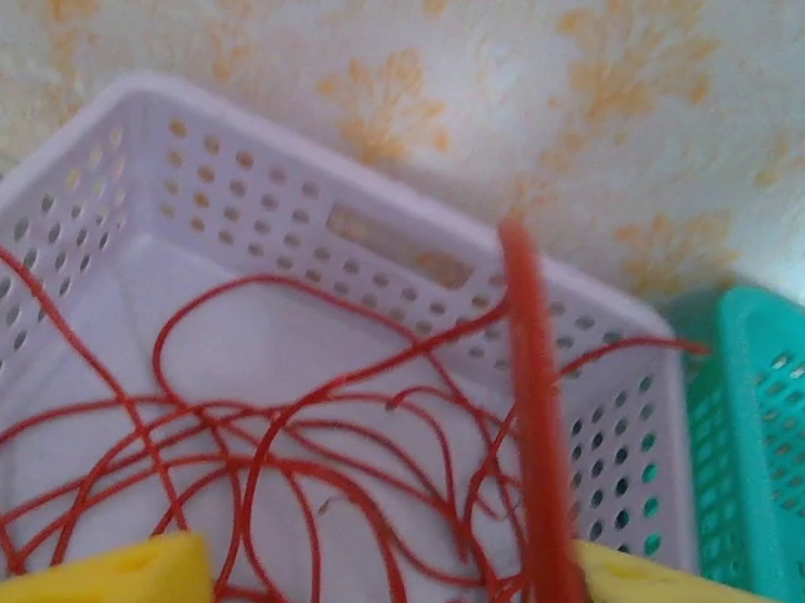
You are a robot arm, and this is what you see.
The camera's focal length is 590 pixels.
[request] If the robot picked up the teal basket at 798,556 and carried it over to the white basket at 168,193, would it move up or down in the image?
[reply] up
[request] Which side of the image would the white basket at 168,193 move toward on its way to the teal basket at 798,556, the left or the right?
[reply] right
